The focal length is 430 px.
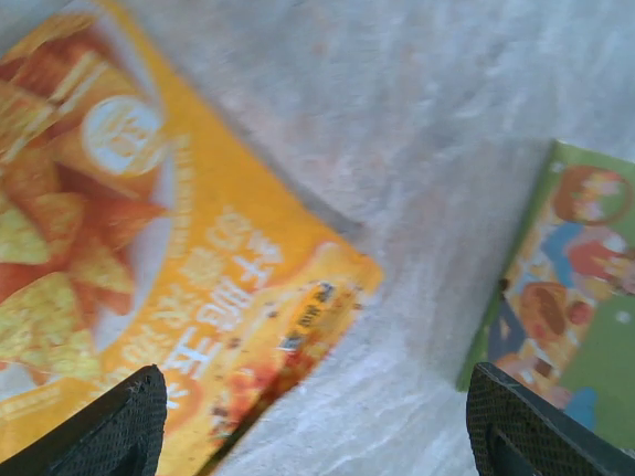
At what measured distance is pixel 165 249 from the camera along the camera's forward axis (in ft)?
0.414

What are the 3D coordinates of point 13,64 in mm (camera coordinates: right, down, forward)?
(-74, -42, 103)

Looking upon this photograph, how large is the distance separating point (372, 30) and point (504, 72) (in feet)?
0.353

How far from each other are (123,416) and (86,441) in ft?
0.036

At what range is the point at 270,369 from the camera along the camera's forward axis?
166 millimetres

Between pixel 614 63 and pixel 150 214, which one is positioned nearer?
pixel 150 214

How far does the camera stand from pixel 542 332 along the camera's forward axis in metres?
0.297

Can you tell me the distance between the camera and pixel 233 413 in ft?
0.536

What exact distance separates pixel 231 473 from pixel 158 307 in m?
0.129

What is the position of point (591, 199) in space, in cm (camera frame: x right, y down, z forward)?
(18.0, -2.5, 28.5)

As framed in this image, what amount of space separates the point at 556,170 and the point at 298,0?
0.776 feet

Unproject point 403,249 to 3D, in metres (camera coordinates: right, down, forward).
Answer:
(0.048, 0.006, 0.242)

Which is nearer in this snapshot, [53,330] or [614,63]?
[53,330]

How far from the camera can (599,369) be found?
26.9 cm

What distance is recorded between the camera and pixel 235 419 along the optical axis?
0.166m

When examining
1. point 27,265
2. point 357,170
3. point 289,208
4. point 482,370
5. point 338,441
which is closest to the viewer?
point 482,370

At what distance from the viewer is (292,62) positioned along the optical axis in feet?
0.519

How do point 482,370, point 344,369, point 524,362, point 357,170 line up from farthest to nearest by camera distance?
1. point 524,362
2. point 344,369
3. point 357,170
4. point 482,370

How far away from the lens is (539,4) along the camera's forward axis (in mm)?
244

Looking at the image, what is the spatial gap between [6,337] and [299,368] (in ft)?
0.332

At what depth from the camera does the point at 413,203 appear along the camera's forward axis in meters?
0.233

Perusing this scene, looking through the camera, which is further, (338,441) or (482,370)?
(338,441)

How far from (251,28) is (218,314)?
9.6 centimetres
